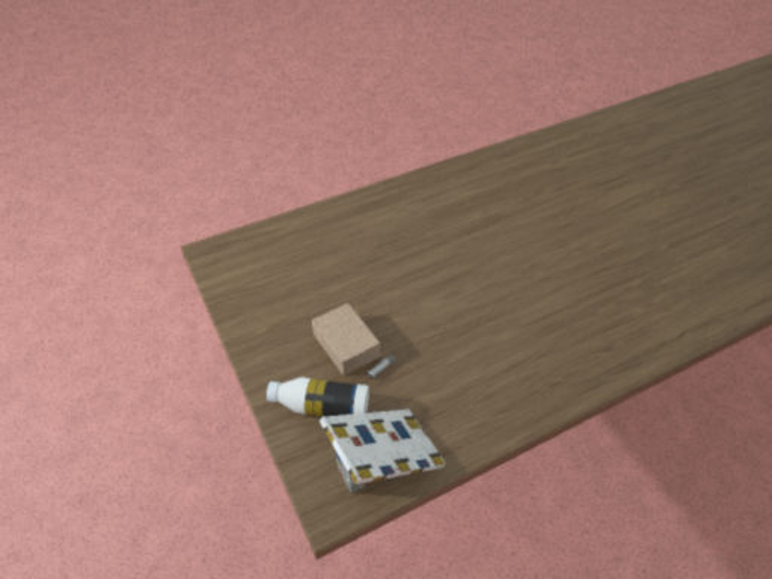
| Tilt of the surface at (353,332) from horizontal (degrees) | 0 degrees |
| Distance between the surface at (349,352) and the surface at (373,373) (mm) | 51 millimeters |
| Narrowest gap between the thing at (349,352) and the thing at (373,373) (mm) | 11 millimeters |
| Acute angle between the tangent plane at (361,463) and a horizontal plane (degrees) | 34 degrees |
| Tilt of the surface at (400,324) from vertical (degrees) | 90 degrees |
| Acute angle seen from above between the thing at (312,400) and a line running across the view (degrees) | 8 degrees |
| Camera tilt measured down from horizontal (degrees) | 48 degrees |
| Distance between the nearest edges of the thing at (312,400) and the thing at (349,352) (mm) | 34 millimeters |
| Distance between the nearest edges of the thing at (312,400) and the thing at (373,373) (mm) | 35 millimeters |
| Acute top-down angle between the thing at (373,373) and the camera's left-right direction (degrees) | 44 degrees |
